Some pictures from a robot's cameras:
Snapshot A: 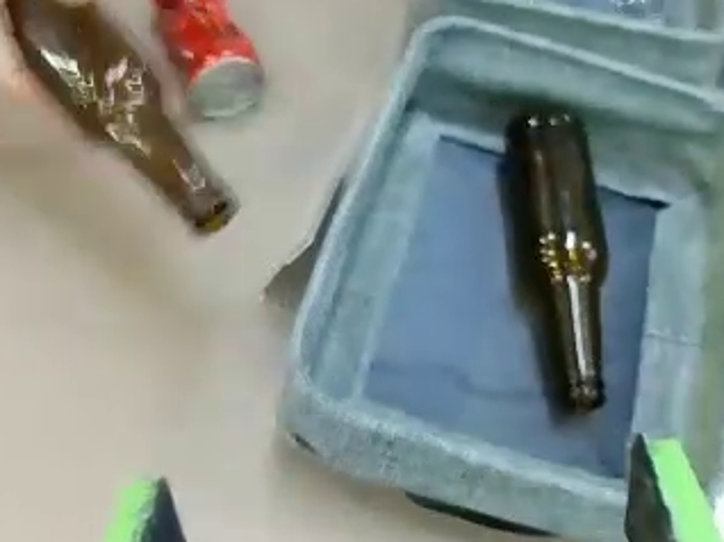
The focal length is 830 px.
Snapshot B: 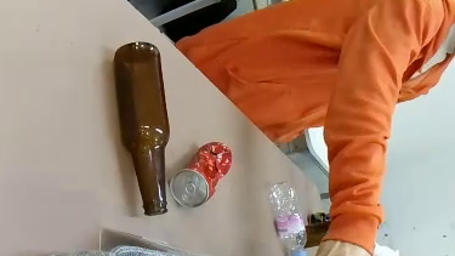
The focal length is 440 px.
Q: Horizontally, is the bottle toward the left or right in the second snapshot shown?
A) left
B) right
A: A
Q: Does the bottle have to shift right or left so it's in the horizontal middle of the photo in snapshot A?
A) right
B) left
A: B
